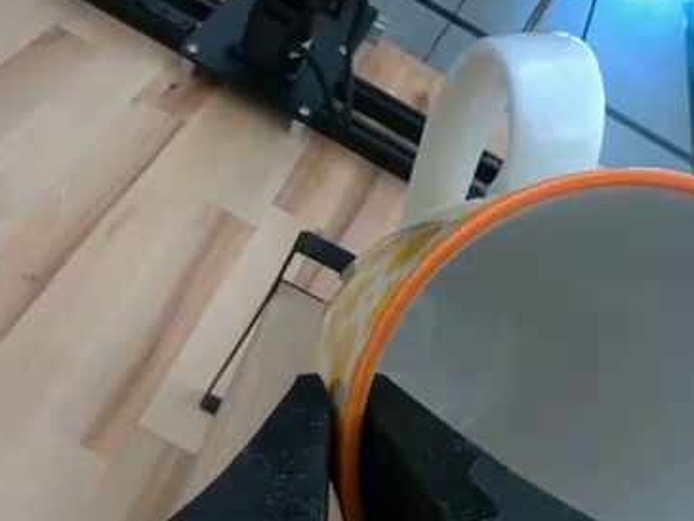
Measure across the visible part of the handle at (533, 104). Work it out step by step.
Real size ≈ 3.9 cm
Edge pixels: (422, 139), (601, 84)
Apparent size = sqrt((601 - 422)^2 + (139 - 84)^2) = 187 px
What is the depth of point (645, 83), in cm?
231.1
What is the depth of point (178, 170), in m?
0.474
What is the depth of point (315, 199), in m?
0.509
